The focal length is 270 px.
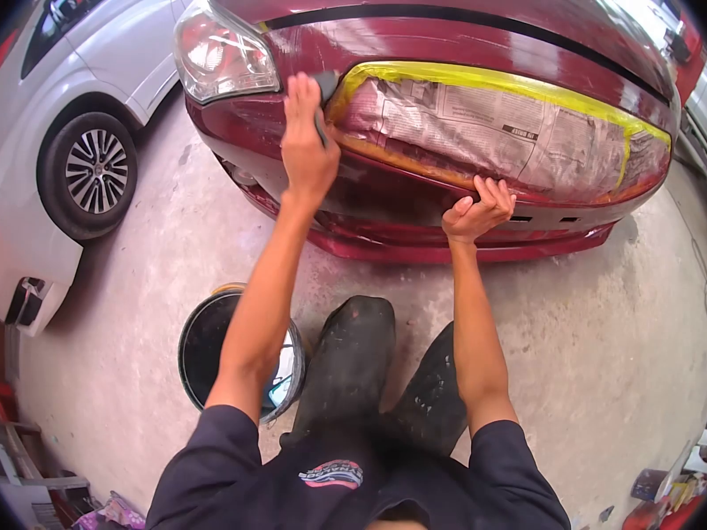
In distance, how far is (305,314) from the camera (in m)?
0.893

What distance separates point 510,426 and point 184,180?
1635 millimetres

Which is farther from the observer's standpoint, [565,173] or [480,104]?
[565,173]

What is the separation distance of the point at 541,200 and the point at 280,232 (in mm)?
439

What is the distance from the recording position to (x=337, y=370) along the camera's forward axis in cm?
47.9

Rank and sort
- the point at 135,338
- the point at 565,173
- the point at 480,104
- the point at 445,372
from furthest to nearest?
the point at 135,338 > the point at 445,372 > the point at 565,173 > the point at 480,104

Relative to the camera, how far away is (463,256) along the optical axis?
460 millimetres

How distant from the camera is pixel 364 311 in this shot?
537 millimetres

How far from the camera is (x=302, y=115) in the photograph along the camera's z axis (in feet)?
1.030

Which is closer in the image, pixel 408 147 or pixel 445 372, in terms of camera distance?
pixel 408 147

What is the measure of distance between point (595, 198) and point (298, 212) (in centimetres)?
54.3

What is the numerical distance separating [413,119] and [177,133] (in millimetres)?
1722

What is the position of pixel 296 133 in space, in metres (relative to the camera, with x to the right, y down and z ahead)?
(-0.074, -0.172, 0.320)

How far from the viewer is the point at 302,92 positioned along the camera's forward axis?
30.6 centimetres

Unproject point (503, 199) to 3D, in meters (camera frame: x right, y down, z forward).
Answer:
(0.242, -0.107, 0.383)

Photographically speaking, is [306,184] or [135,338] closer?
[306,184]

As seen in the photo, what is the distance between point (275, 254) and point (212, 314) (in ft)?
1.306

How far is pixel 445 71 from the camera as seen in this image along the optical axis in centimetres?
25.7

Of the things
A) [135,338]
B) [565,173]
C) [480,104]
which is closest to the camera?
[480,104]

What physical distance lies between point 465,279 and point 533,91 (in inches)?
12.55

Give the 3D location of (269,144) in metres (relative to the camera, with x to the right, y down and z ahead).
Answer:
(-0.142, -0.204, 0.415)

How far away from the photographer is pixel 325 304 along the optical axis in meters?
0.899

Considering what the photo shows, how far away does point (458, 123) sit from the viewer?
30.8cm
